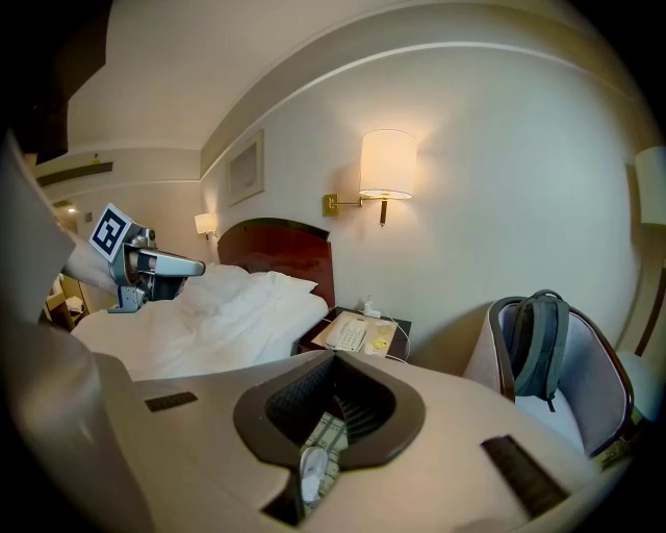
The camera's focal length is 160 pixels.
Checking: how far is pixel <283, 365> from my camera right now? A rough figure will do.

81 millimetres

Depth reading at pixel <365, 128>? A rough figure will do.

705 millimetres

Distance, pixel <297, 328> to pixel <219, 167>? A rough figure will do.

2322 millimetres

